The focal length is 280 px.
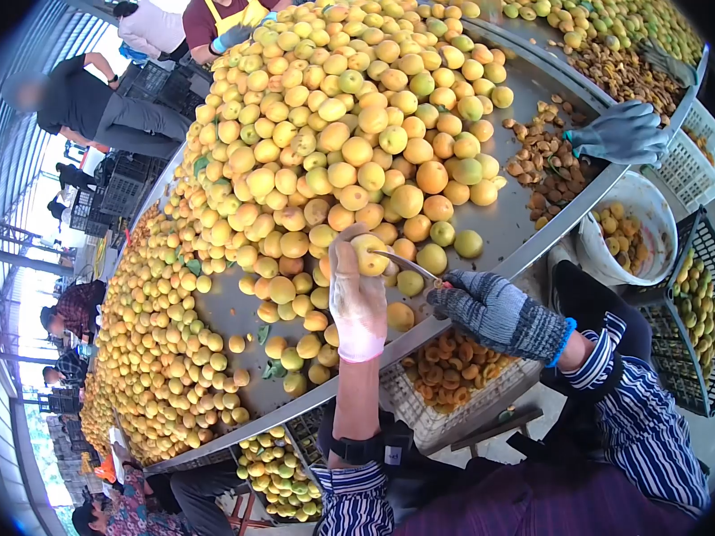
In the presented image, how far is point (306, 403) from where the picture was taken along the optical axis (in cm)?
42.6

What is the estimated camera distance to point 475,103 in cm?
37.5

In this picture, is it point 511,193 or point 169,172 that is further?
point 169,172

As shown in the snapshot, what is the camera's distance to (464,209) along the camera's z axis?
43.0 centimetres

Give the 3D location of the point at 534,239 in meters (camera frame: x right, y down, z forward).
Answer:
(0.240, -0.040, 0.316)

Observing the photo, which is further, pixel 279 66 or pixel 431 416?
pixel 431 416

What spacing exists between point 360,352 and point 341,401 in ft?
0.224

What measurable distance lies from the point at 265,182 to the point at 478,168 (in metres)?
0.347

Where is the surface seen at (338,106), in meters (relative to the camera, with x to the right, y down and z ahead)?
(-0.032, -0.267, 0.398)

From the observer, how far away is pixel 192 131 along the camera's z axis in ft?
1.795

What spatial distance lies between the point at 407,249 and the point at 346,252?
0.516 feet

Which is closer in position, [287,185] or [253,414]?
[287,185]

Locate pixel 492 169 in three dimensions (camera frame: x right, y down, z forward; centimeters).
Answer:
(21.1, -15.7, 37.6)

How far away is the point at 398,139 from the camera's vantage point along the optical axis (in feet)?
1.243

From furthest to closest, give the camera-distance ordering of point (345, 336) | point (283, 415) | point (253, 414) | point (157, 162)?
1. point (157, 162)
2. point (253, 414)
3. point (283, 415)
4. point (345, 336)

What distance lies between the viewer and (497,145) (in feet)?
1.365

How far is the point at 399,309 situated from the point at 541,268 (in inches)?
22.18

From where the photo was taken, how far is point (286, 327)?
55.7 cm

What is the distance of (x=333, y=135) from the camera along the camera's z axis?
0.400 meters

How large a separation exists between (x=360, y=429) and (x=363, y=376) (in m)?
0.070

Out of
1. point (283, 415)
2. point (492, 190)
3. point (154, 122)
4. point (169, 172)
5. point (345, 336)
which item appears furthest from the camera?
point (154, 122)

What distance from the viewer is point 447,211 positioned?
1.287ft

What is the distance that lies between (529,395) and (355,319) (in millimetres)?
687
